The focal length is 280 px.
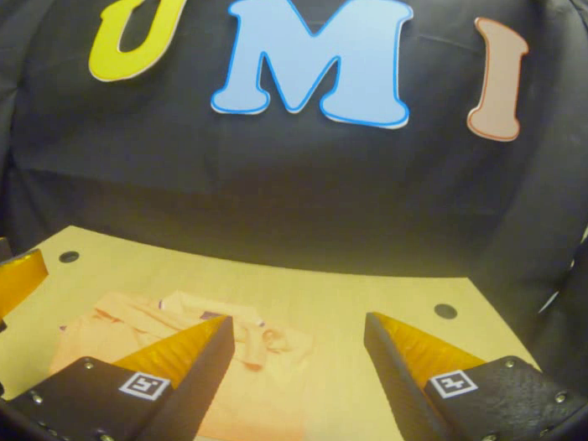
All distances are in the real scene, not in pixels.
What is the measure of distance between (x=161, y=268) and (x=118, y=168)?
0.262 m

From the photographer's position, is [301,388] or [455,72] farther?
[455,72]

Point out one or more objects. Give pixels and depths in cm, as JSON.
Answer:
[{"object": "bare tabletop", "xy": [340, 302], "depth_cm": 47.7}]

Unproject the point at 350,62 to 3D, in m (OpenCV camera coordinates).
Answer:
(0.092, -0.293, 0.362)

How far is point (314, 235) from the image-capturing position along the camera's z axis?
526 millimetres

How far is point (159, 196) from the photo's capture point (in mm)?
503

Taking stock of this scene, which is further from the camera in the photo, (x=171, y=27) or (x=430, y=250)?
(x=430, y=250)

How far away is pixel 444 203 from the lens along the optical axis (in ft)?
1.550

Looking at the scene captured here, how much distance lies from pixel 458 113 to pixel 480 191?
0.618 feet

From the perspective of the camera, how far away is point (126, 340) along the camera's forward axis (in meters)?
0.298

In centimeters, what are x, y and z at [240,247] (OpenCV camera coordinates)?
(-11.2, 6.5, 55.1)

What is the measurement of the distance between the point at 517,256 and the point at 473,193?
241 millimetres

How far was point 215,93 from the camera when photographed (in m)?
0.410

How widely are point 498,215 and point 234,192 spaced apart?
57.0 centimetres

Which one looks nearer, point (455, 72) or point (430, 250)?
point (455, 72)

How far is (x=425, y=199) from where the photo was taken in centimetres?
47.2

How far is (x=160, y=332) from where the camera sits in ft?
1.111

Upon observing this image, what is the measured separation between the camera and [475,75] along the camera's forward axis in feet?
1.108
